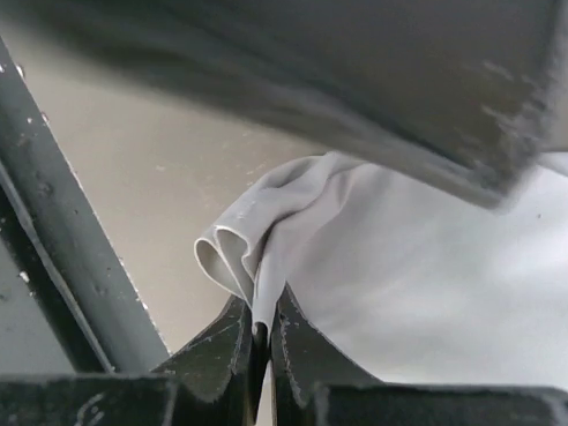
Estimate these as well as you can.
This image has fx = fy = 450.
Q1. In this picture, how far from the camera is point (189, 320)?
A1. It's about 173 millimetres away.

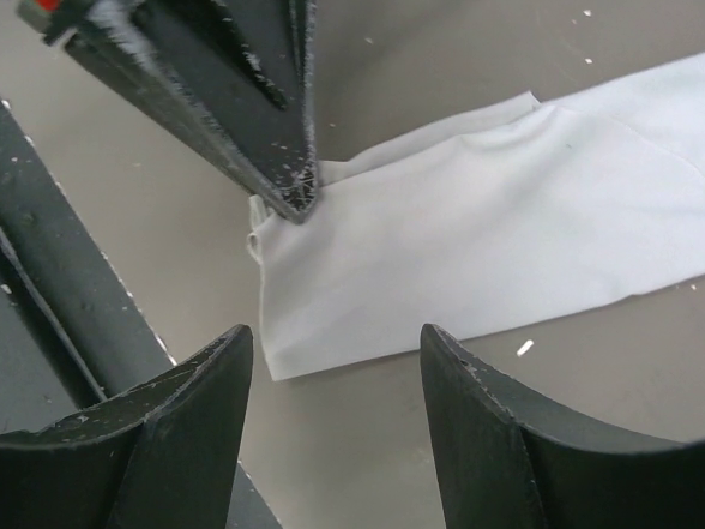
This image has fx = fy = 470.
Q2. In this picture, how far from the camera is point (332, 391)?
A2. It's about 184 millimetres away.

